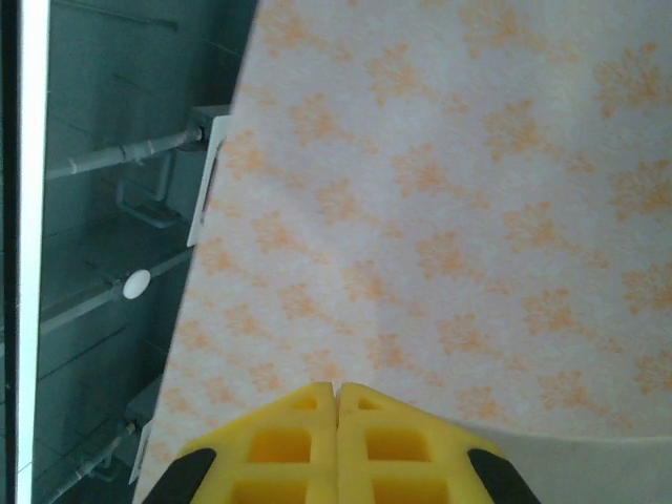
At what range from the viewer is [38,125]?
4.497 feet

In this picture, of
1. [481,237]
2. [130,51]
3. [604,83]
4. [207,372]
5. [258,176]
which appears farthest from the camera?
[130,51]

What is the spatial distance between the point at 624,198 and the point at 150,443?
0.796 meters

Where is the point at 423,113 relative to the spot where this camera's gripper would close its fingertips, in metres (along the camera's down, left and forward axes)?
(-0.164, -0.079, 0.298)

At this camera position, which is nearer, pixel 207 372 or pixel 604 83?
pixel 604 83

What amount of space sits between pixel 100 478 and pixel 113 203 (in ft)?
9.439

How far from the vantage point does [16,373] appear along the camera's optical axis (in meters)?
1.818

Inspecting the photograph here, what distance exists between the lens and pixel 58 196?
2601mm

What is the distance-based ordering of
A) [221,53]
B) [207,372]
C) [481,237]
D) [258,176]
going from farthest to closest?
[221,53], [207,372], [258,176], [481,237]

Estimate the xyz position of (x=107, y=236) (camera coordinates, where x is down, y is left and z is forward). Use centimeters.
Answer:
(-8.8, 173.4, 303.7)

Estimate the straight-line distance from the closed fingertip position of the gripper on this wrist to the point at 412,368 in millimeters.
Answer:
421

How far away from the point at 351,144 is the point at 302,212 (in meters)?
0.097

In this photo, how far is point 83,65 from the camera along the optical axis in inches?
93.79

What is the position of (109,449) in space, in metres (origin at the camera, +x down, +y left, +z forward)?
(1.866, 2.137, 3.766)

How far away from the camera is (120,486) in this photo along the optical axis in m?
4.013

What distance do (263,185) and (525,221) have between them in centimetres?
28.4

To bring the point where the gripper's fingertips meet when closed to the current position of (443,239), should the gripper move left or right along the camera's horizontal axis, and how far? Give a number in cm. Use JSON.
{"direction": "right", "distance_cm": 10.7}

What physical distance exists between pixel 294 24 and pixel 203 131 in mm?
2369

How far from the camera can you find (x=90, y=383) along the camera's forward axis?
146.93 inches

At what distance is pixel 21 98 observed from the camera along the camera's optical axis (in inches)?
50.27

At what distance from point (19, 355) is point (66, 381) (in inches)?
78.67

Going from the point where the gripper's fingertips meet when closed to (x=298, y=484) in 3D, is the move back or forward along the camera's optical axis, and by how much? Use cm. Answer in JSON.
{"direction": "back", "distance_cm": 3.4}

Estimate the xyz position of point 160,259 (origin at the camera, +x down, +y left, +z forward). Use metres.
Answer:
(0.085, 1.365, 3.098)

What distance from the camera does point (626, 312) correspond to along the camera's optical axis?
39.0 cm

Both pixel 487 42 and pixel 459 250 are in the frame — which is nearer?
pixel 487 42

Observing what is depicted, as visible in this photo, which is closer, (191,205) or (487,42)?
(487,42)

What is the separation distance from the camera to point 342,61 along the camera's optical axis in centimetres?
40.0
